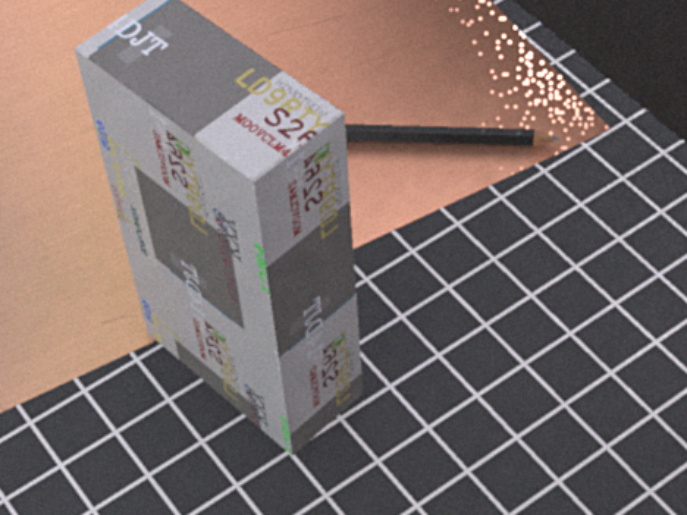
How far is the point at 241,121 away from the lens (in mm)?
498

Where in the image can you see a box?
(231, 213)

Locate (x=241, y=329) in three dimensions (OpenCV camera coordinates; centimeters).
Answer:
(-3.8, 2.7, 57.0)

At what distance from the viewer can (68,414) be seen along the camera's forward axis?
63.4cm

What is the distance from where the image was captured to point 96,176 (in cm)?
71.6

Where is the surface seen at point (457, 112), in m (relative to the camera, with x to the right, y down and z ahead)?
(0.055, -0.070, 0.731)

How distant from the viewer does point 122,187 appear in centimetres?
57.1

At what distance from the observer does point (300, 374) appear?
0.580 meters

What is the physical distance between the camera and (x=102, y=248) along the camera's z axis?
68.8 centimetres

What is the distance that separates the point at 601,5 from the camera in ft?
3.772

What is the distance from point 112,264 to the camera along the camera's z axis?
682mm

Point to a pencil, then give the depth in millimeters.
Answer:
(446, 135), 711 millimeters
